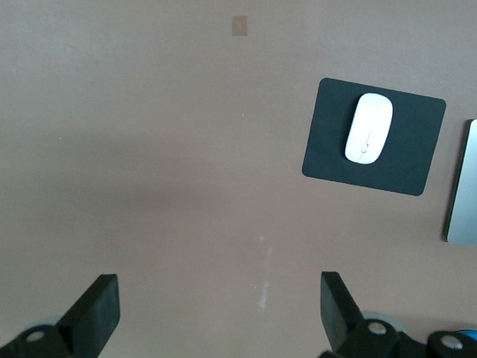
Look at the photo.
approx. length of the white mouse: 11.1 centimeters
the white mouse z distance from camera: 53.2 centimeters
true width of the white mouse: 5.9 centimeters
